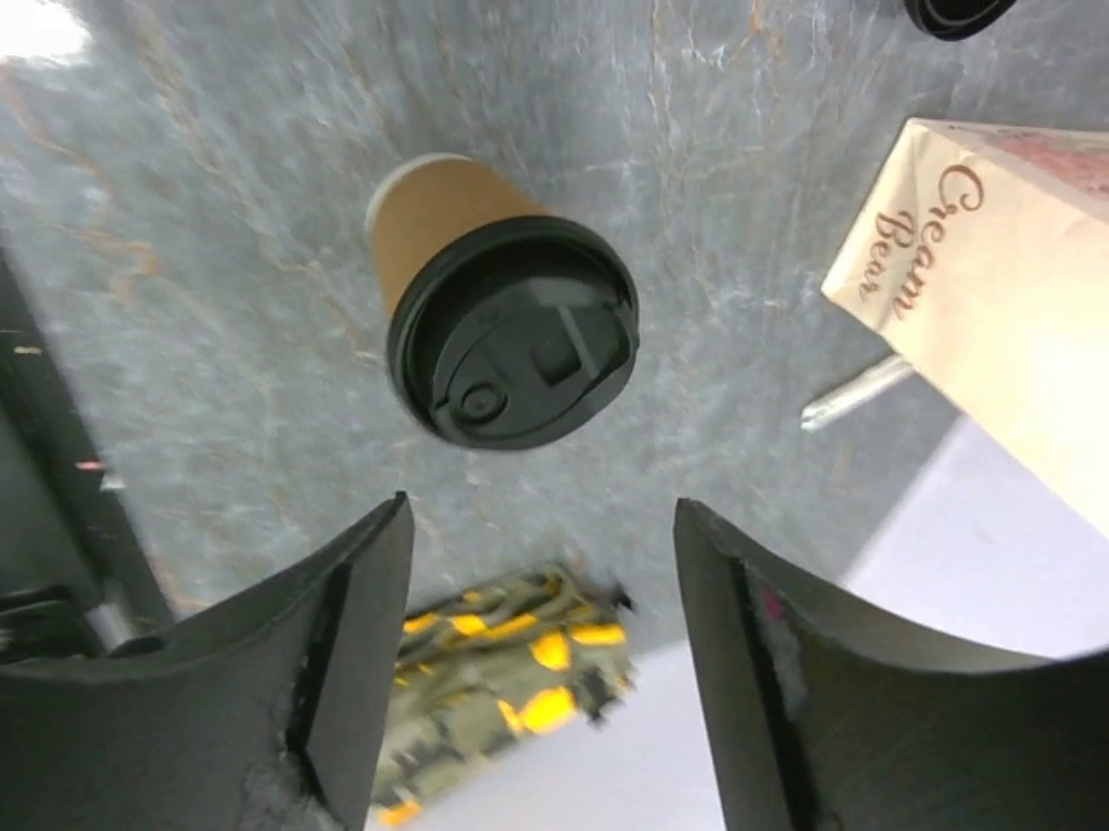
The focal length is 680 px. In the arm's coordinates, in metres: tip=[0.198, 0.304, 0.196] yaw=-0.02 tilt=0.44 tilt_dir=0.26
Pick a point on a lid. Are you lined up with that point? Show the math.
Lid: at (513, 333)
Going straight down, the gripper lands at: (431, 317)
Error right in the picture ~ 0.022 m
Error up in the picture ~ -0.008 m
Picture right, in the arm's axes = (cos(yaw), sin(yaw)) = (cos(-0.02), sin(-0.02)) = (1.000, -0.020)
Picture up, in the arm's axes = (-sin(yaw), cos(yaw)) = (0.020, 1.000)
Move = error right * picture right + error up * picture up = 0.022 * (1.000, -0.020) + (-0.008) * (0.020, 1.000) = (0.022, -0.008) m
Goal = tip + move = (0.198, 0.304) + (0.022, -0.008) = (0.220, 0.296) m
Distance to move = sqrt(0.022**2 + (-0.008)**2) = 0.023 m
Lined up (within 0.02 m)? 0.023 >= 0.02, so no
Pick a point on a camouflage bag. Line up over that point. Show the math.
Camouflage bag: at (498, 665)
Going straight down, the gripper lands at: (431, 317)
Error right in the picture ~ 0.030 m
Error up in the picture ~ -0.380 m
Picture right, in the arm's axes = (cos(yaw), sin(yaw)) = (cos(-0.02), sin(-0.02)) = (1.000, -0.020)
Picture up, in the arm's axes = (-sin(yaw), cos(yaw)) = (0.020, 1.000)
Move = error right * picture right + error up * picture up = 0.030 * (1.000, -0.020) + (-0.380) * (0.020, 1.000) = (0.022, -0.381) m
Goal = tip + move = (0.198, 0.304) + (0.022, -0.381) = (0.220, -0.077) m
Distance to move = sqrt(0.022**2 + (-0.381)**2) = 0.382 m
Lined up already (within 0.02 m)? 0.382 >= 0.02, so no
